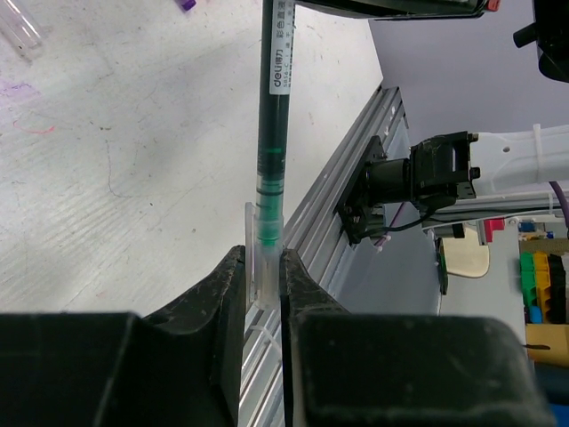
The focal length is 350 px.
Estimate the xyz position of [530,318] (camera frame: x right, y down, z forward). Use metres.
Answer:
(1.716, 0.693, 2.345)

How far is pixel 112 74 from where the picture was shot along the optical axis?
20.5 centimetres

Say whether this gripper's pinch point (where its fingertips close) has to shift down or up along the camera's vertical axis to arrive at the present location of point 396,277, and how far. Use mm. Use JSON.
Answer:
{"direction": "down", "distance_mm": 93}

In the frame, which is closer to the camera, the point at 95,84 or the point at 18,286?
the point at 18,286

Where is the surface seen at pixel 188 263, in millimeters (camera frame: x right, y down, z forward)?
(-62, 32, 241)

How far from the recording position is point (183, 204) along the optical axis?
0.794ft

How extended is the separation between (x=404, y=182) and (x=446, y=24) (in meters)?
0.33

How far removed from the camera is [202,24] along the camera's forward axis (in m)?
0.27

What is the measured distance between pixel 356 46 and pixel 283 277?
525mm

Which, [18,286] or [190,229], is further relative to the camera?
[190,229]

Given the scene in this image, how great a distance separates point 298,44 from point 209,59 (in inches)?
6.16

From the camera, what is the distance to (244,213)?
292 mm

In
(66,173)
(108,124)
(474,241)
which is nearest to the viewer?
(66,173)

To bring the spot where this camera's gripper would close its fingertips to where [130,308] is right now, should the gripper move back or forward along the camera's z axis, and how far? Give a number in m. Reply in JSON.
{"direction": "forward", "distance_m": 0.054}

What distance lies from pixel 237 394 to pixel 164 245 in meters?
0.16

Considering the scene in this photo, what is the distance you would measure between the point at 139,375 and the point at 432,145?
464 millimetres

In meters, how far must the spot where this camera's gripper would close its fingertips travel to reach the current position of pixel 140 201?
0.11

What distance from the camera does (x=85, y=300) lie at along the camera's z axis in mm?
183

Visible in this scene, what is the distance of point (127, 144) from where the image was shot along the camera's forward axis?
210mm

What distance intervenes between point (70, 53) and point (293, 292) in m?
0.18

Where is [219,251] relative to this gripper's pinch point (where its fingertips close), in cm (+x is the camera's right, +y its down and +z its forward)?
(-3.9, 0.9, 11.8)

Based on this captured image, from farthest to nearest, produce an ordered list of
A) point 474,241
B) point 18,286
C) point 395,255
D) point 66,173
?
point 474,241 > point 395,255 > point 66,173 > point 18,286

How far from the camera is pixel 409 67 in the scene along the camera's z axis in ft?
2.17

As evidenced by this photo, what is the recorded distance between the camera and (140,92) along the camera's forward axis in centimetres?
21.9

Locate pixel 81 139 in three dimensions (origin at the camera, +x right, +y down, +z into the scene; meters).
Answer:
(-0.106, -0.042, 0.187)

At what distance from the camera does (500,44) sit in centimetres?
58.2

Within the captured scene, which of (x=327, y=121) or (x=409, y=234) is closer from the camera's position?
(x=327, y=121)
